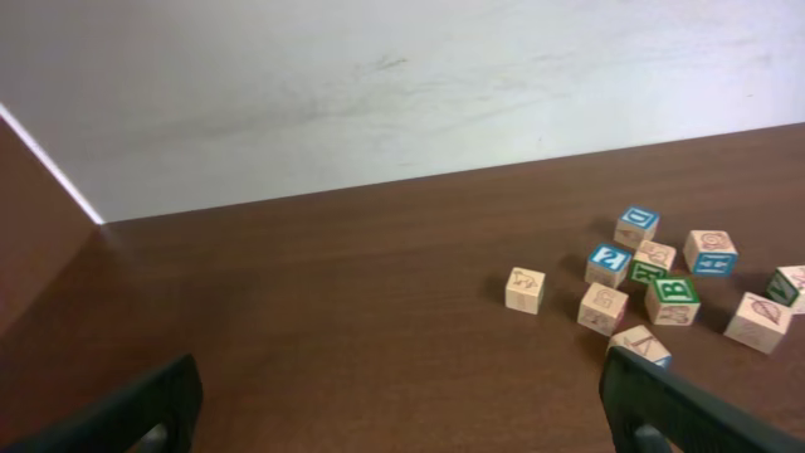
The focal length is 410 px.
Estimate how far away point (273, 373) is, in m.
0.397
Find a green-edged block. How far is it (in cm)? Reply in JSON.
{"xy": [674, 291], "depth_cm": 35.2}
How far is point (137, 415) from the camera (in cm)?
7.2
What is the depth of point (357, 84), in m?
0.520
